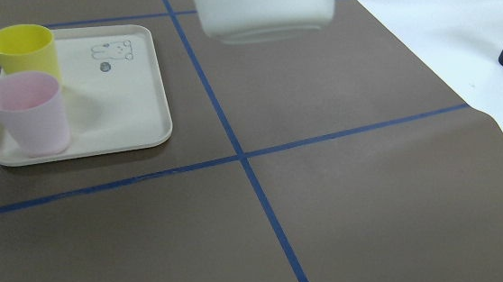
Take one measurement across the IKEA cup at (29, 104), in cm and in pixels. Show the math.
True span ≈ 10.0 cm
Opposite edges: (23, 72), (41, 155)
Apparent span = √((41 − 23)² + (155 − 72)²) = 85 px
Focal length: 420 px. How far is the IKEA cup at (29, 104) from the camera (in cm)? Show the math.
Distance from the camera = focal length × true span / apparent span = 420 × 10.0 / 85 = 49.4 cm
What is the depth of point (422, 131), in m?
0.636
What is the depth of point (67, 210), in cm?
47.4
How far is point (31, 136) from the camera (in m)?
0.486
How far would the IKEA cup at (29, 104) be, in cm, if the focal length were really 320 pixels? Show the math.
Distance from the camera = focal length × true span / apparent span = 320 × 10.0 / 85 = 37.6 cm
